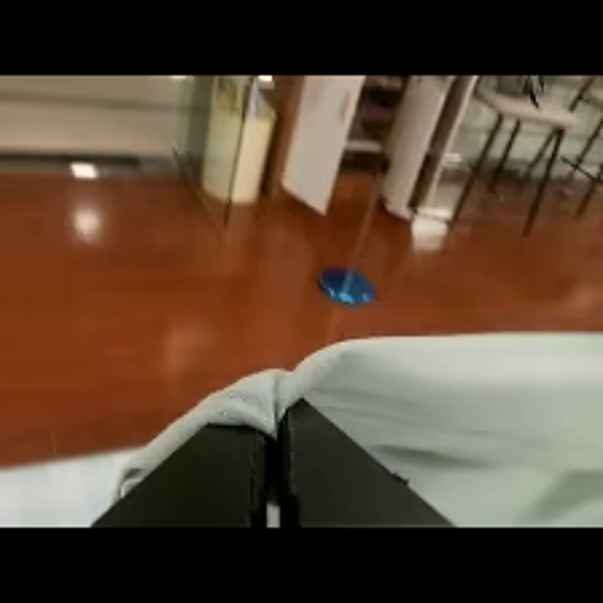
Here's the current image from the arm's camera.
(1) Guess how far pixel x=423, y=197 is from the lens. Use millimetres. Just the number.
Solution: 3305
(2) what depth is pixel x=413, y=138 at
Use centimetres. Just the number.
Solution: 310
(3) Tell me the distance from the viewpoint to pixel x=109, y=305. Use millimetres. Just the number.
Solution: 2135
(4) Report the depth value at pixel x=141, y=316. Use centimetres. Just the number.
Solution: 213
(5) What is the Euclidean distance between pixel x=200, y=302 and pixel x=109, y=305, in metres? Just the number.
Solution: 0.32
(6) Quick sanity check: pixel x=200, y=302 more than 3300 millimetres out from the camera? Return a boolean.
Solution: False
